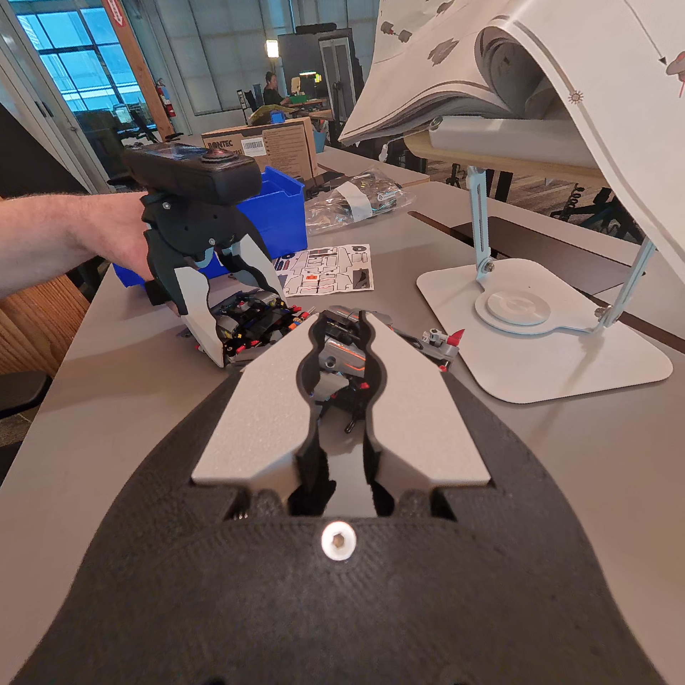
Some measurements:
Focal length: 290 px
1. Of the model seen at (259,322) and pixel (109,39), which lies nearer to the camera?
model seen at (259,322)
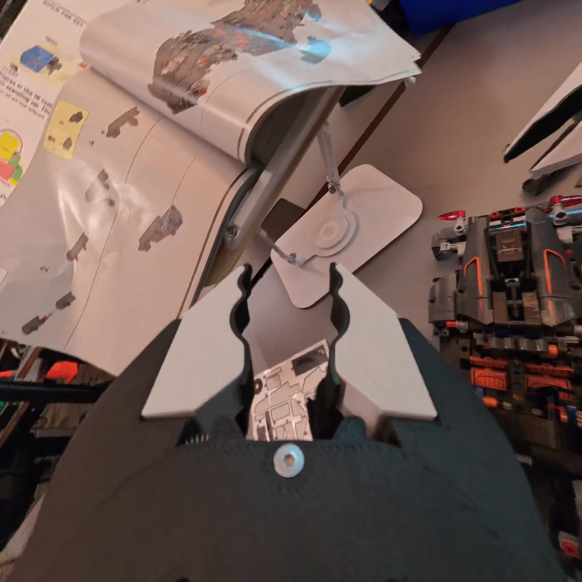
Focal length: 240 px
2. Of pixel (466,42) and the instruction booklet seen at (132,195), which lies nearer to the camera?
instruction booklet seen at (132,195)
